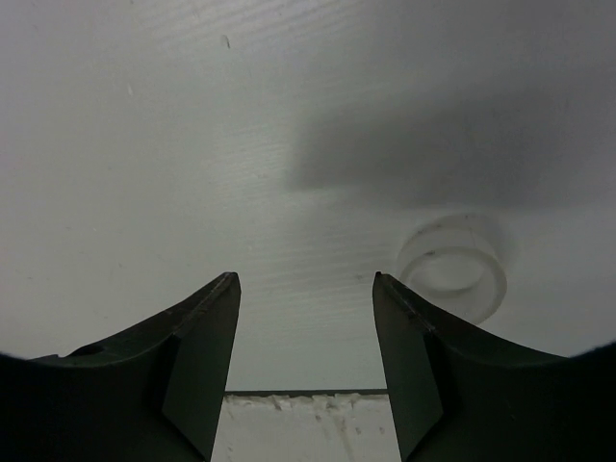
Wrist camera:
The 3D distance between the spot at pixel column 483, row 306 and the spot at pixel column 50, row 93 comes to 243 millimeters.
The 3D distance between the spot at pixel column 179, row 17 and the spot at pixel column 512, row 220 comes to 169 millimeters.
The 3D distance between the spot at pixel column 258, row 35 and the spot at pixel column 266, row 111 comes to 30 millimeters.
